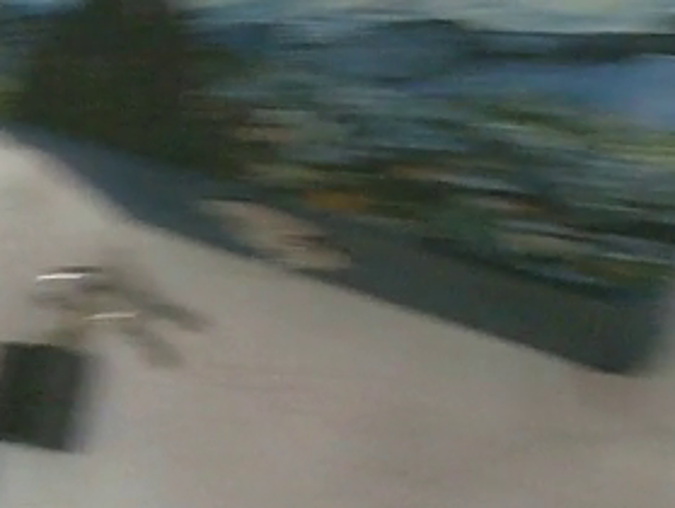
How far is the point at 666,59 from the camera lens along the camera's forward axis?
173mm

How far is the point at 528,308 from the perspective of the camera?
0.192m

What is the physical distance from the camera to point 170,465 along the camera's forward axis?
255 millimetres

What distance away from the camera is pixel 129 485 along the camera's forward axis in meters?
0.257

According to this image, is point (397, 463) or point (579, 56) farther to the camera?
point (397, 463)

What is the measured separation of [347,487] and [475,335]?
1.99 inches

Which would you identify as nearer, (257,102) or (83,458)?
(257,102)

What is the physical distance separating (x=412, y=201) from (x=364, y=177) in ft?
0.037

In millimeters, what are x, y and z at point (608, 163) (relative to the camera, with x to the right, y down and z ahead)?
(48, -16, 169)

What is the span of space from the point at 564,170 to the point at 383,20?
5.0 centimetres

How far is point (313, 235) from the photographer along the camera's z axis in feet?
0.672

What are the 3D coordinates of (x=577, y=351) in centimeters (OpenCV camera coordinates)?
(5.6, 2.3, 22.1)

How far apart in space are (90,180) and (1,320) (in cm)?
7.4

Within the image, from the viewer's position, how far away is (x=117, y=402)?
26.6cm

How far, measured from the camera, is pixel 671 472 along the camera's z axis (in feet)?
0.720

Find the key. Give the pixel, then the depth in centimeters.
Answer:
[122,310], 27.5 centimeters

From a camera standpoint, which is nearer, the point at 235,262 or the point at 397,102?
the point at 397,102

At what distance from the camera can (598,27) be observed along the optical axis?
179 millimetres
